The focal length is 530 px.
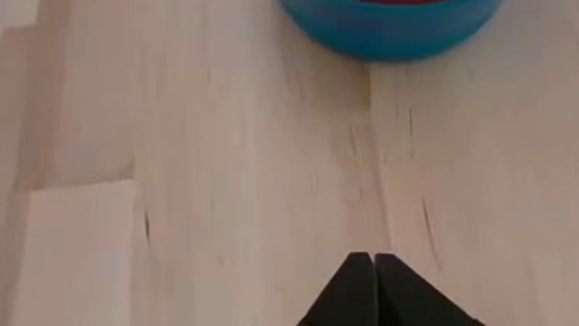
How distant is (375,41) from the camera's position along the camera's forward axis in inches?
7.78

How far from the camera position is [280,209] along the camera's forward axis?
0.633ft

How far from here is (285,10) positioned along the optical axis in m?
0.230

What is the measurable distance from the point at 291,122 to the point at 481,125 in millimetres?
72

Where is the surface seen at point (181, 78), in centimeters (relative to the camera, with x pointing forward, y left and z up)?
(22.0, 4.3, 3.4)

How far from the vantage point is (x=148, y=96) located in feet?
0.716

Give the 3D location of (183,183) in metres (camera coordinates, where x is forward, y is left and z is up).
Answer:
(0.201, 0.039, -0.008)

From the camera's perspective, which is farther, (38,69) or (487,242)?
(38,69)

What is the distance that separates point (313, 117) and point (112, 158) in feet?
0.256

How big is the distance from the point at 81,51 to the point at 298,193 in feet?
0.367

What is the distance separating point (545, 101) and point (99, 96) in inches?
6.94

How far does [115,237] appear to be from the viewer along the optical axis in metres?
0.195

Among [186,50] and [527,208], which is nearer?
[527,208]

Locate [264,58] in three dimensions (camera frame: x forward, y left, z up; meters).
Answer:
(0.220, 0.010, 0.042)

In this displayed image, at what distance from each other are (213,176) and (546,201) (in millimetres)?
122

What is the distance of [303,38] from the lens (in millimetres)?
222

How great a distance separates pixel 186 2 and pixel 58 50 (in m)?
0.057

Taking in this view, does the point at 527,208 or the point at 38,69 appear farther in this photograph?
the point at 38,69

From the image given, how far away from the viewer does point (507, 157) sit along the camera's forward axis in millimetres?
192

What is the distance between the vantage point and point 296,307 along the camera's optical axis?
7.03 inches

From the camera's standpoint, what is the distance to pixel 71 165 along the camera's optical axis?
209 millimetres
